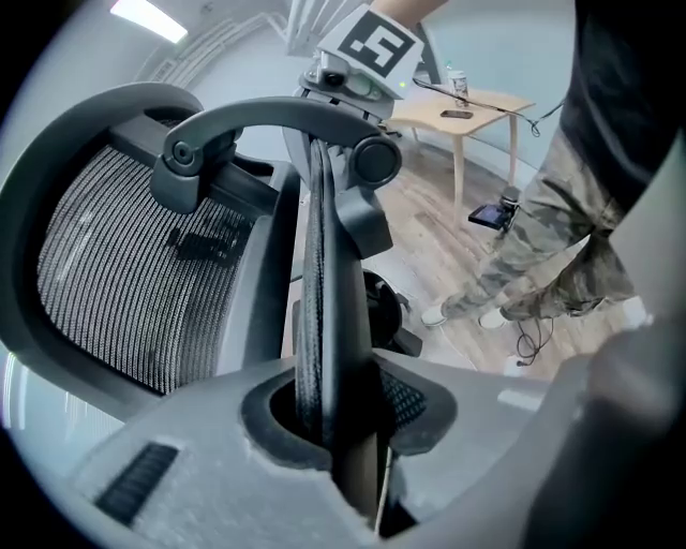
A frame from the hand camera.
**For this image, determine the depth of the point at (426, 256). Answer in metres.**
Maybe 1.030 m.

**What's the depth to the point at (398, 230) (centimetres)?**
It's 121.1 cm away.

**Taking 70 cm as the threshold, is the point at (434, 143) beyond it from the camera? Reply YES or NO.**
YES

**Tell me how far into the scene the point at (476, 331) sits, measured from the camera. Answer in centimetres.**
Close to 72.0 cm.

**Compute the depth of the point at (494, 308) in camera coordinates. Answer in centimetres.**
It's roughly 69.5 cm from the lens.

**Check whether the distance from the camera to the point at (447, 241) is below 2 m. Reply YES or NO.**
YES

